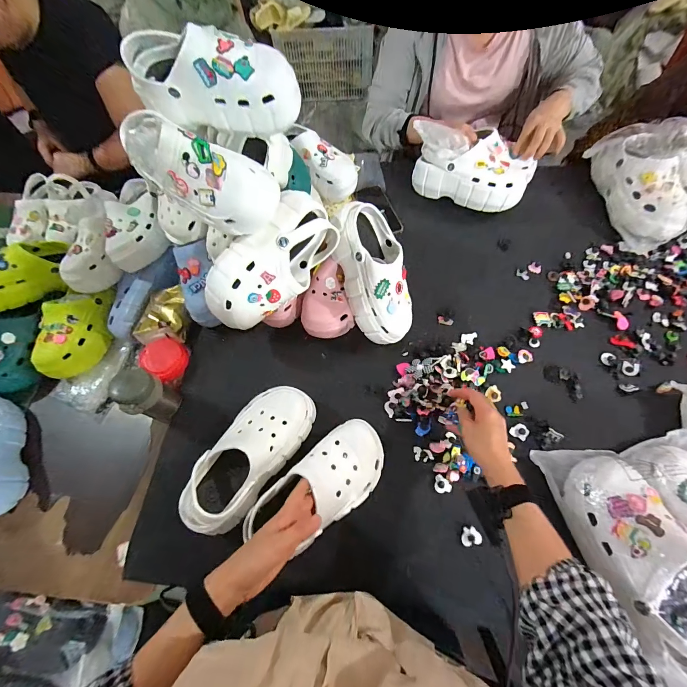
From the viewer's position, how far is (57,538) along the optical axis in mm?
611

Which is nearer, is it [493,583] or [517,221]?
[493,583]

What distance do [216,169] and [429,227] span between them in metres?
0.515

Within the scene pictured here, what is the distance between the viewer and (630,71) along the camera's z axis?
1796mm

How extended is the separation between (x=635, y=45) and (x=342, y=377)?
2596 millimetres

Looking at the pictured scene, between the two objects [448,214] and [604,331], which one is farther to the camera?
[448,214]

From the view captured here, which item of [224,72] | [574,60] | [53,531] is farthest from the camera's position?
[574,60]

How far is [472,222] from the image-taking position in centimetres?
75.7

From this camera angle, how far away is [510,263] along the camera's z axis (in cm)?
71.1

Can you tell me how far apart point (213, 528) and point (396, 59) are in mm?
1044

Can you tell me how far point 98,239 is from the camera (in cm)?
68.7

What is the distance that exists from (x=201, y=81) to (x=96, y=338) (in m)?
0.586

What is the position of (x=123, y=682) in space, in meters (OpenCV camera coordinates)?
(-0.192, 0.296, 0.280)

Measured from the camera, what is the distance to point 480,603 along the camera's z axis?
45.9cm

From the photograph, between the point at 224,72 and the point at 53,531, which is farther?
the point at 53,531

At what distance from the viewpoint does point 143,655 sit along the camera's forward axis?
0.981 feet

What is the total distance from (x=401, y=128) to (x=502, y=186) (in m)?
0.284

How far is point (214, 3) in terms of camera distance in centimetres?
165.0

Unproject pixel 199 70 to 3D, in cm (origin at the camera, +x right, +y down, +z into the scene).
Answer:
(-19.3, -36.7, 43.1)

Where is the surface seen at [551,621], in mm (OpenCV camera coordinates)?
(177, 236, 273)

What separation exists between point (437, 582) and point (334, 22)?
2.710 m

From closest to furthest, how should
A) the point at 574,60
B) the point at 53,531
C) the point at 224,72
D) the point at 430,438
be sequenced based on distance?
the point at 224,72
the point at 430,438
the point at 53,531
the point at 574,60

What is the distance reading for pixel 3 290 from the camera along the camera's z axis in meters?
0.663
